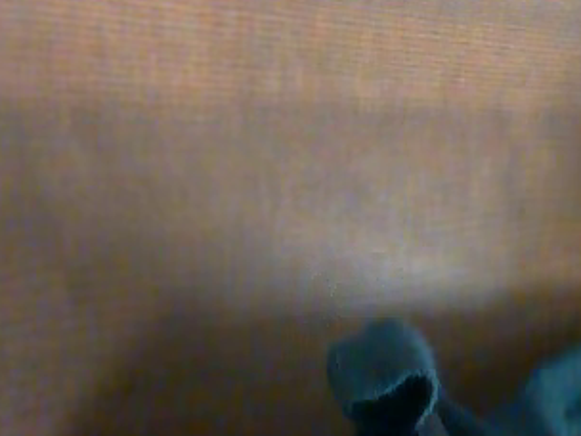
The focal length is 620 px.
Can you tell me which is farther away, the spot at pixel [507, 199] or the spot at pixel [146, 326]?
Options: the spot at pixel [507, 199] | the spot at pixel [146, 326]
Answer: the spot at pixel [507, 199]
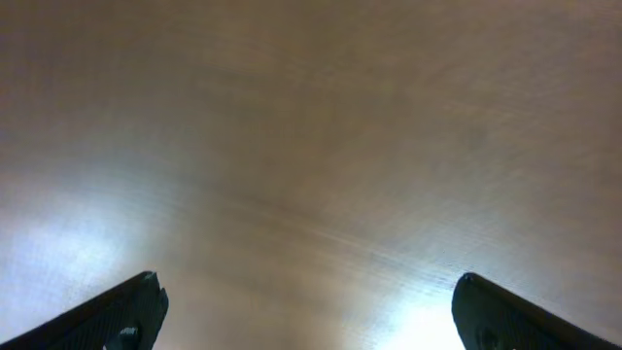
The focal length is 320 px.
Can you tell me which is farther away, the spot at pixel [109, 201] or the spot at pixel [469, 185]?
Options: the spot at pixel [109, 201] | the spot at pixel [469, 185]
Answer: the spot at pixel [109, 201]
